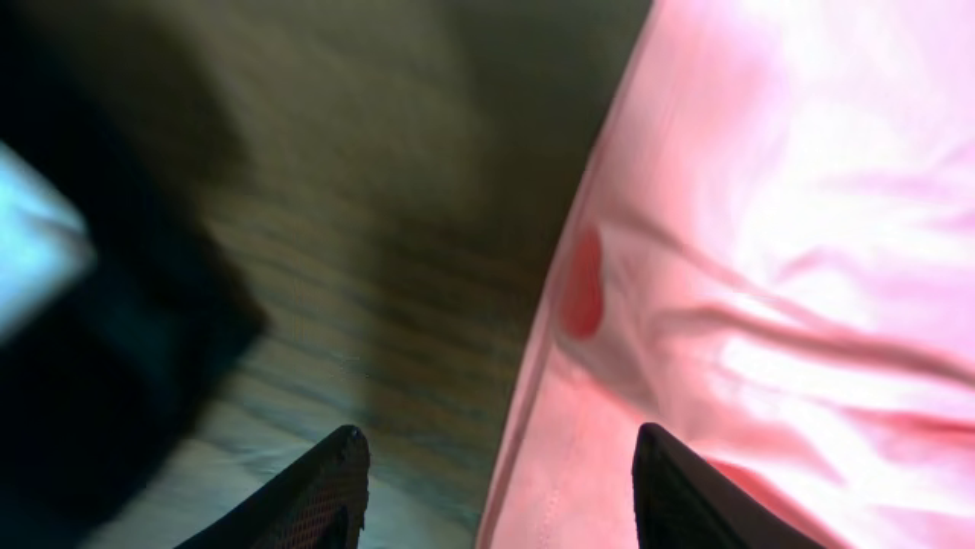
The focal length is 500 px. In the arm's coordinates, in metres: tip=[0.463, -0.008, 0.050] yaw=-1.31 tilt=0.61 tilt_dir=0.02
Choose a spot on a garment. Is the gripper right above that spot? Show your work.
Garment: pixel (116, 360)
Going straight down, the gripper lands at: (457, 409)
Gap right in the image ≈ -0.083 m
Gap up in the image ≈ 0.015 m
Image right, in the arm's axes = (cos(yaw), sin(yaw)) = (cos(-1.31), sin(-1.31)) = (0.258, -0.966)
Image up, in the arm's axes = (-sin(yaw), cos(yaw)) = (0.966, 0.258)
Move = gap right · image right + gap up · image up = -0.083 · (0.258, -0.966) + 0.015 · (0.966, 0.258) = (-0.007, 0.084) m
Target = tip + move = (0.463, -0.008) + (-0.007, 0.084) = (0.456, 0.076) m
Length of the move = √((-0.007)² + 0.084²) = 0.084 m
Lined up (within 0.02 m)? 0.084 ≥ 0.02, so no
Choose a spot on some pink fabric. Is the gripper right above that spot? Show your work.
Pink fabric: pixel (756, 310)
Going straight down, the gripper lands at: (457, 409)
Gap right in the image ≈ 0.104 m
Gap up in the image ≈ 0.033 m
Image right, in the arm's axes = (cos(yaw), sin(yaw)) = (cos(-1.31), sin(-1.31)) = (0.258, -0.966)
Image up, in the arm's axes = (-sin(yaw), cos(yaw)) = (0.966, 0.258)
Move = gap right · image right + gap up · image up = 0.104 · (0.258, -0.966) + 0.033 · (0.966, 0.258) = (0.059, -0.092) m
Target = tip + move = (0.463, -0.008) + (0.059, -0.092) = (0.522, -0.100) m
Length of the move = √(0.059² + (-0.092)²) = 0.109 m
Lined up (within 0.02 m)? 0.109 ≥ 0.02, so no
